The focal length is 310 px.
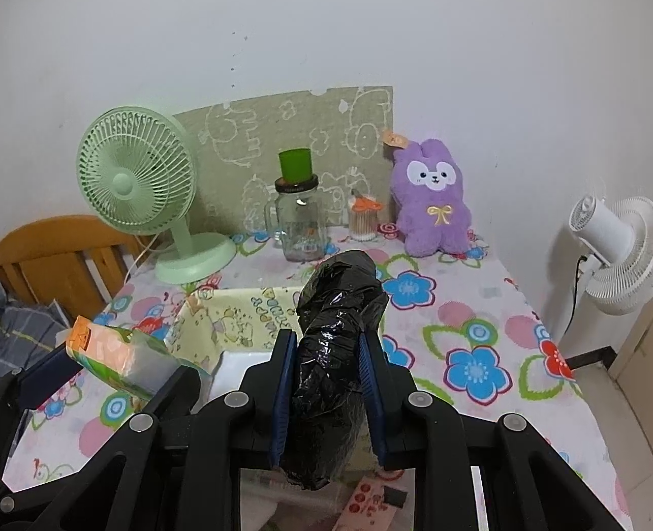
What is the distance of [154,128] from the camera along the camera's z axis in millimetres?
356

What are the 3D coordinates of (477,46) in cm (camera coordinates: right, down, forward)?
(29.6, -42.6, 44.7)

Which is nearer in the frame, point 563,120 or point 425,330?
point 425,330

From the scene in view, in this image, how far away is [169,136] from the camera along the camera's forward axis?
0.371 metres

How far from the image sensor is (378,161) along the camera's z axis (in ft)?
1.930

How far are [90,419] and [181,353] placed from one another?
0.616ft

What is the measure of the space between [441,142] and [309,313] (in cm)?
54.1

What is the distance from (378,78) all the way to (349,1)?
16.5 cm

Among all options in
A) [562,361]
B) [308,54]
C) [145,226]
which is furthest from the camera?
[308,54]

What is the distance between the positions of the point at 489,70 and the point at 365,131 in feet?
0.961

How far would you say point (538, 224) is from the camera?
64.0cm

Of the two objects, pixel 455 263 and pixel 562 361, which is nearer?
pixel 562 361

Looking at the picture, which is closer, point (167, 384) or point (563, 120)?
point (167, 384)

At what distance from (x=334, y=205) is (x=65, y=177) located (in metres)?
0.709

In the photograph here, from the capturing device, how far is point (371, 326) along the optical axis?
0.122 m

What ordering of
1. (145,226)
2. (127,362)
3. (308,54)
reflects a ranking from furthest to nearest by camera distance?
(308,54) > (145,226) > (127,362)

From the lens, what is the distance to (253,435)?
0.221 feet

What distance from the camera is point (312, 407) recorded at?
100mm

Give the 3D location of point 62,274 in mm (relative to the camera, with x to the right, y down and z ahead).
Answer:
(-816, 31, 712)

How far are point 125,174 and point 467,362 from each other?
1.667 ft

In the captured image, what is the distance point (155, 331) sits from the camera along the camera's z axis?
412mm

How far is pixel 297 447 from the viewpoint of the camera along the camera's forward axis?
0.096 m

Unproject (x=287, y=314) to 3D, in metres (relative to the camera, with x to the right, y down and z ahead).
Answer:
(-0.041, 0.050, 0.321)
